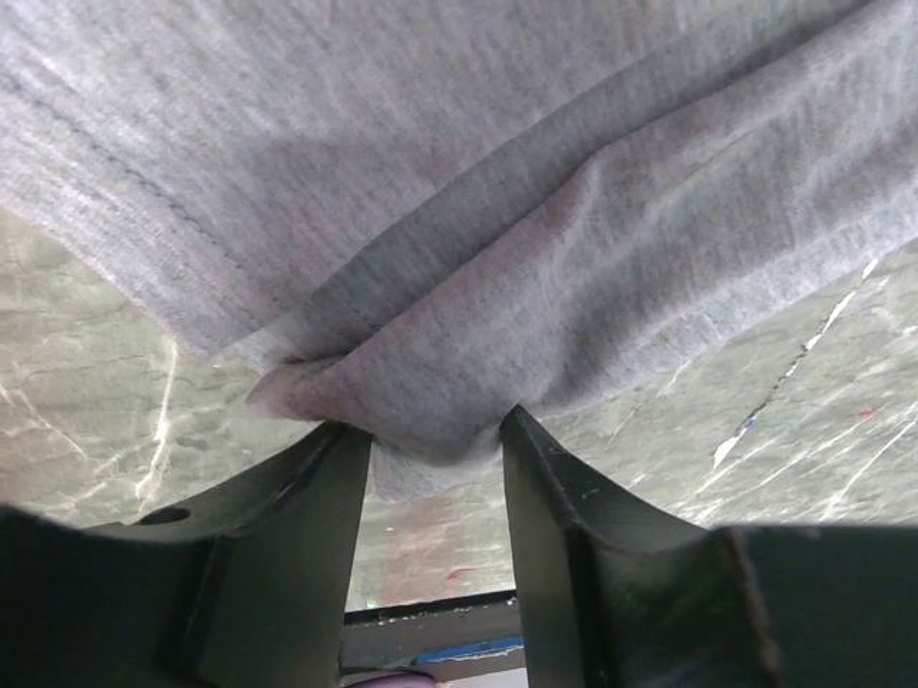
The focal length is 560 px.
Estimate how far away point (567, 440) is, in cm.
18.1
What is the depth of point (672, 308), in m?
0.122
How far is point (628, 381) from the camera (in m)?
0.141
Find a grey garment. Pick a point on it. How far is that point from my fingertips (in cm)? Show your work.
Where the fingertips would meet: pixel (434, 414), depth ≈ 14.9 cm
Grey garment: pixel (448, 214), depth ≈ 10.8 cm
Ahead = object depth - fingertip depth = 10.8 - 14.9 = -4.1 cm
Right of the fingertips ≈ 0.4 cm
Down from the fingertips ≈ -4.3 cm
Total distance = √(ahead² + right² + down²) = √((-4.1)² + 0.4² + (-4.3)²) = 6.0 cm
